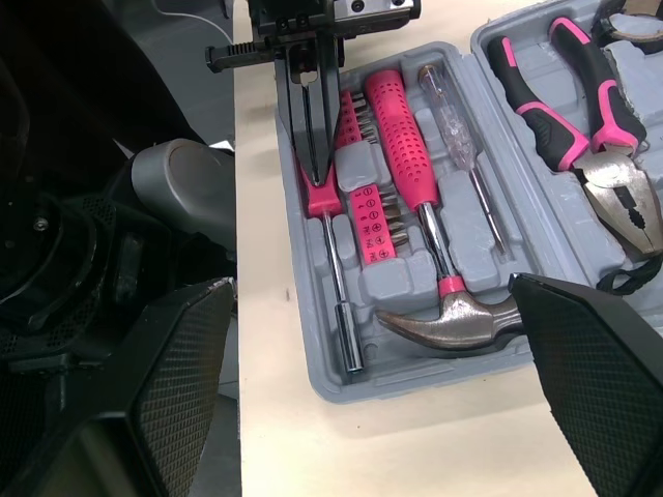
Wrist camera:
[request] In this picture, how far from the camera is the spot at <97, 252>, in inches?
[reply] 10.9 in from the camera.
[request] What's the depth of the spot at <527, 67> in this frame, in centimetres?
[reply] It's about 23.8 cm away.
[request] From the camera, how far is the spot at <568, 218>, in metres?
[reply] The depth is 0.189 m.
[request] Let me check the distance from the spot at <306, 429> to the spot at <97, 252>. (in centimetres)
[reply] Estimated: 19.0 cm.
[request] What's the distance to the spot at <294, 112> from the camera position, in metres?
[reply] It's roughly 0.216 m from the lens.
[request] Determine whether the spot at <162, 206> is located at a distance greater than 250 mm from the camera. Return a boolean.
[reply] True
